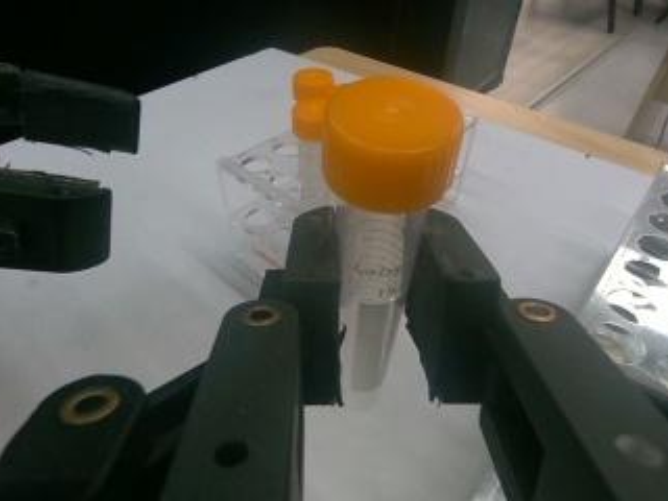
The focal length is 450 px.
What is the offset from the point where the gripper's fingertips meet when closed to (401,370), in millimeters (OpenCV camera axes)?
(26, 56, 129)

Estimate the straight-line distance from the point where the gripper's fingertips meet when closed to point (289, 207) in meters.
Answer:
0.124

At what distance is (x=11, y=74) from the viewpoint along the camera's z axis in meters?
0.156

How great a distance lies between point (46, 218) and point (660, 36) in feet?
12.363

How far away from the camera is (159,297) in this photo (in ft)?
0.907

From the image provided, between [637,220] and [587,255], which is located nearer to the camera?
[637,220]

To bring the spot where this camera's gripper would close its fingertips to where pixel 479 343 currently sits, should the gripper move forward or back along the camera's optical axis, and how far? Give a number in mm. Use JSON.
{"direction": "back", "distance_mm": 33}

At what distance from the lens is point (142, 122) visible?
433 mm

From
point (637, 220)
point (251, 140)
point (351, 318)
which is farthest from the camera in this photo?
point (251, 140)

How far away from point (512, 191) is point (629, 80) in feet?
8.326

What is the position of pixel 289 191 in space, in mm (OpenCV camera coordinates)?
(-24, -32, 242)

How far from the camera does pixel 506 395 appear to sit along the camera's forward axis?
7.3 centimetres

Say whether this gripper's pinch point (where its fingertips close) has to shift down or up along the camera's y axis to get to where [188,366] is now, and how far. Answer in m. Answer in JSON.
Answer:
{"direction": "down", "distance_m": 0.053}

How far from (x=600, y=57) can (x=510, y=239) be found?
286.3 cm

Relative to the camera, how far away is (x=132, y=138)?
0.183m

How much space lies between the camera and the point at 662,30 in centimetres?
296.8

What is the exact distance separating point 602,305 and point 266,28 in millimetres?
1066

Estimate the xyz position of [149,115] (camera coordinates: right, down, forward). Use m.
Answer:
(-0.180, -0.132, 0.443)

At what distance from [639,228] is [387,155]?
0.214m

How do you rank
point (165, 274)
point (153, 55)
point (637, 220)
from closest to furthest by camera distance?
point (637, 220)
point (165, 274)
point (153, 55)

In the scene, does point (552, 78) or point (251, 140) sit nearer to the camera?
point (251, 140)

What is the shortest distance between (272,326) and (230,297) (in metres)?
0.215

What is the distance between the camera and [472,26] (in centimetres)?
152.2

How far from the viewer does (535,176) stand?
1.242ft

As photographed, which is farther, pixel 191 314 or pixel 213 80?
pixel 213 80

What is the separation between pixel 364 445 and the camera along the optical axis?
0.694ft

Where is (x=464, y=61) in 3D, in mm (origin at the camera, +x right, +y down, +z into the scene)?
(465, -673, 1605)
